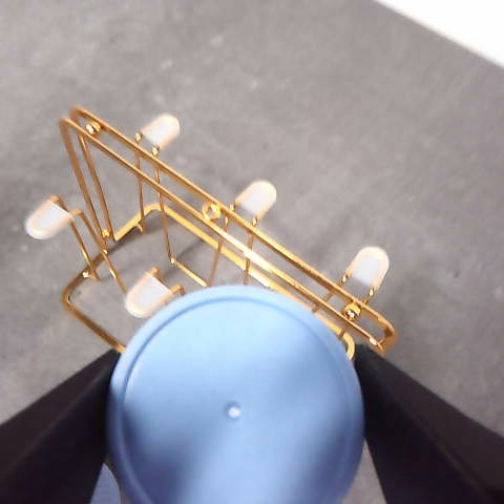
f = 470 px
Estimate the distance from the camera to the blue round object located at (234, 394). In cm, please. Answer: 10.2cm
